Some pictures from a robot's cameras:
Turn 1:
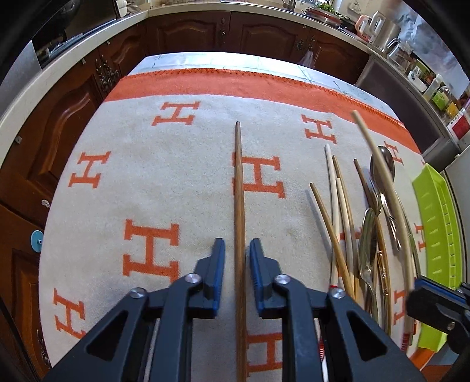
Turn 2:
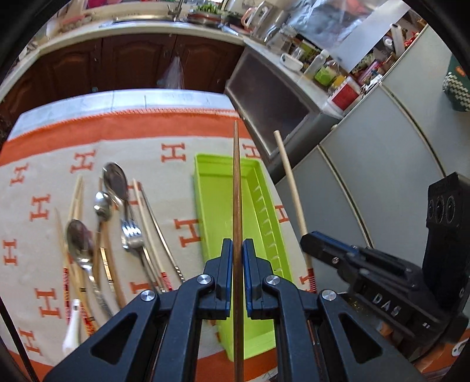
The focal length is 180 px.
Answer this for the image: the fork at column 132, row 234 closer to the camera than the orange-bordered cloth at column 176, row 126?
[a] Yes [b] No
[a] Yes
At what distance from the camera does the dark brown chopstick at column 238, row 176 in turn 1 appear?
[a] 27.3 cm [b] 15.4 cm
[b] 15.4 cm
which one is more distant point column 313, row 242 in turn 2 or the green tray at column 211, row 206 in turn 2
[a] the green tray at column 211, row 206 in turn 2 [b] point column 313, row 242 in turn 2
[a] the green tray at column 211, row 206 in turn 2
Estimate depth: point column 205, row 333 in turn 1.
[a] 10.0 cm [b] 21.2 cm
[a] 10.0 cm
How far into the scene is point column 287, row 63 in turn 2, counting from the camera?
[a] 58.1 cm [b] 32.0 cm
[a] 58.1 cm
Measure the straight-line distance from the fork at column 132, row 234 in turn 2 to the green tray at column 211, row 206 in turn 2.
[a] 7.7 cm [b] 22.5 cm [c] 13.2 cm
[c] 13.2 cm
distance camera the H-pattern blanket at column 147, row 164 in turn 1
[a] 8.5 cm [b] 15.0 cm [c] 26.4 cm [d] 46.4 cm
[b] 15.0 cm
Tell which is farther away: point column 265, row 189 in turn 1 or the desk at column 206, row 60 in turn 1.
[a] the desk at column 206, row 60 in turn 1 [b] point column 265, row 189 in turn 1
[a] the desk at column 206, row 60 in turn 1
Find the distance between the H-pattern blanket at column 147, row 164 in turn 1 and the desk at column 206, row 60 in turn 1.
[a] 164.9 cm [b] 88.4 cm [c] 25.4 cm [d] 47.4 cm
[c] 25.4 cm
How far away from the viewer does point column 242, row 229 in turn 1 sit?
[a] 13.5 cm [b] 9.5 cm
[a] 13.5 cm
